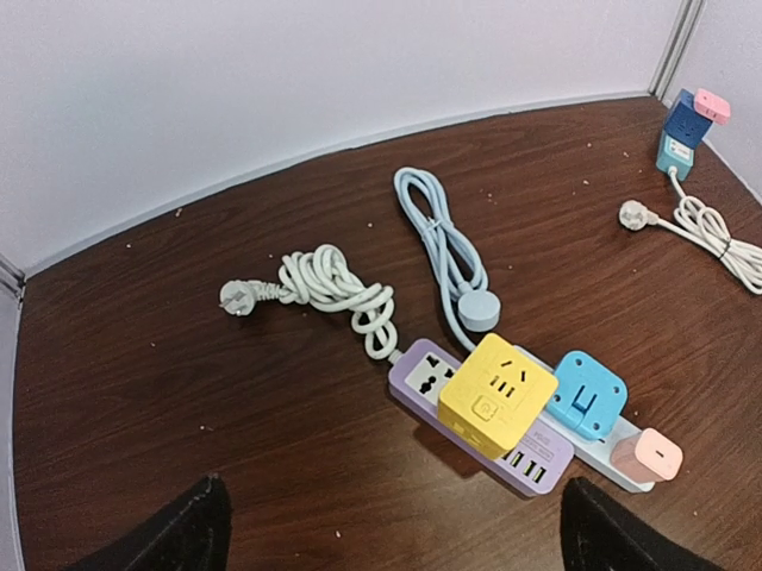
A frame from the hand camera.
- Which way would a fan aimed from the yellow cube socket at the pink plug @ 647,457 push the air, left or right as seen by the camera?
- Right.
- Suppose the white power strip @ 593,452 moved straight down the image without any sideways drift. Would it end up in the left half of the frame?
- No.
- Would shifting the pink plug @ 647,457 a little to the right in the picture bring it closer to the yellow cube socket there?
- No.
